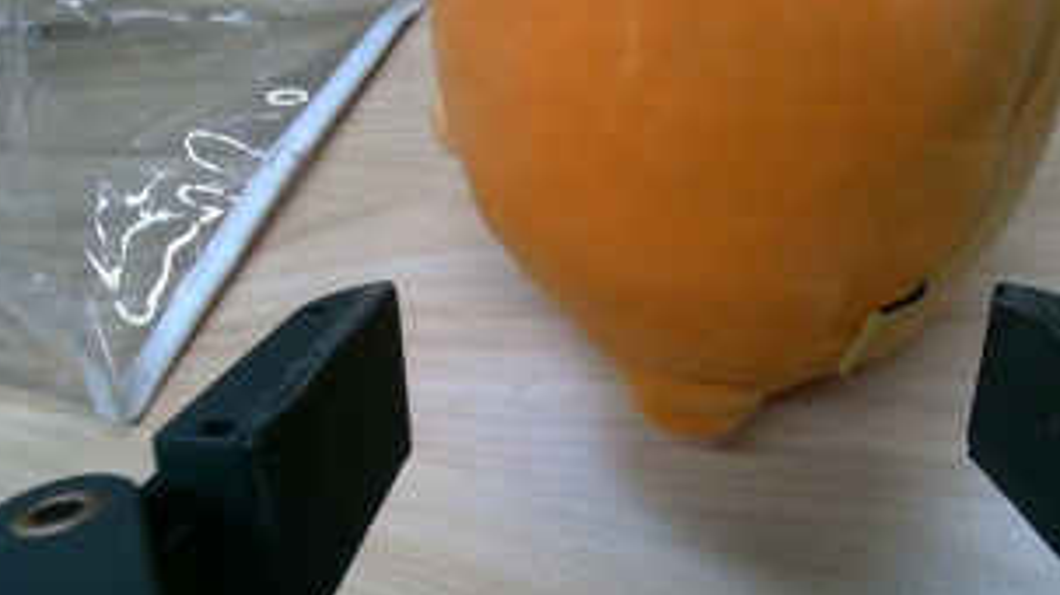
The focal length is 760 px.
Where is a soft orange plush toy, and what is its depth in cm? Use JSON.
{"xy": [757, 61], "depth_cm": 10.5}
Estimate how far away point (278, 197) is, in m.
0.26
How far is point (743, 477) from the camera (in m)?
0.16
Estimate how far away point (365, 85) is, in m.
0.29
